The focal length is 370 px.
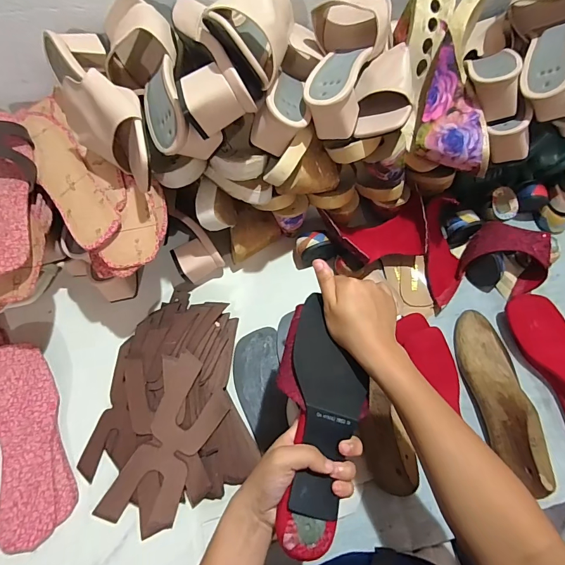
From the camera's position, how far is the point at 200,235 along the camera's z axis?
560 mm

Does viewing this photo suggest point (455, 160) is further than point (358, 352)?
Yes

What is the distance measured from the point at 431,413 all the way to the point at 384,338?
0.251 feet

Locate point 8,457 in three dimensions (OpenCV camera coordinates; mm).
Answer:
(-334, 213, 478)

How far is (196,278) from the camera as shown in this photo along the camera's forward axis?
561 mm

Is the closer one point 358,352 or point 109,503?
point 358,352

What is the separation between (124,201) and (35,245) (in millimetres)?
115

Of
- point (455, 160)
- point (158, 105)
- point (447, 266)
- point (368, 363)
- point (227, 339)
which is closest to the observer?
point (368, 363)

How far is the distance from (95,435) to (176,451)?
0.405 ft

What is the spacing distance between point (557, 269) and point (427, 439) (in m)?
0.48

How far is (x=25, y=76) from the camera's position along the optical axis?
524 millimetres

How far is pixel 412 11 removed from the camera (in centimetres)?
47.0

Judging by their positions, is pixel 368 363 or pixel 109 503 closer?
pixel 368 363

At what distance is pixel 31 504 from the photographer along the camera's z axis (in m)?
0.46

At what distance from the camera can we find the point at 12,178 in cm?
45.6

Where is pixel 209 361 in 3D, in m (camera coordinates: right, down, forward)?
(-0.096, 0.106, 0.507)

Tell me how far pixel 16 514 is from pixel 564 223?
89.7 cm

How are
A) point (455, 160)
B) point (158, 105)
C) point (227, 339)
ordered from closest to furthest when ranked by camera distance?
point (158, 105) → point (455, 160) → point (227, 339)

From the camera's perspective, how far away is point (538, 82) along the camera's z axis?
1.392 ft

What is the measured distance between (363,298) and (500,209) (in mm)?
369

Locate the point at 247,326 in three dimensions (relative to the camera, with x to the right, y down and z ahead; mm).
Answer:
(-52, 66, 570)

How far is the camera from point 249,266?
609mm

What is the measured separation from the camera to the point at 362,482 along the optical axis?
0.48 m
